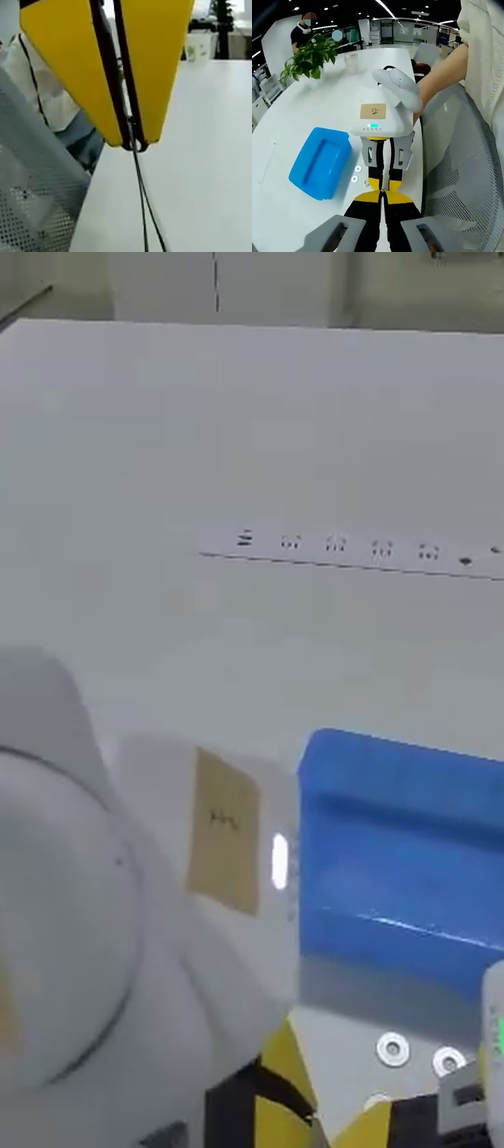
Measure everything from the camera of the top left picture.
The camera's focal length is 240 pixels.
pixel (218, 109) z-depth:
345mm.
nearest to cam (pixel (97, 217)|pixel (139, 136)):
Pixel (139, 136).
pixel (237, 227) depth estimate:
158mm.
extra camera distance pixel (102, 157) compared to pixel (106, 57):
213mm.
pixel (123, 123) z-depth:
68mm.
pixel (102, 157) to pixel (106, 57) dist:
221mm.
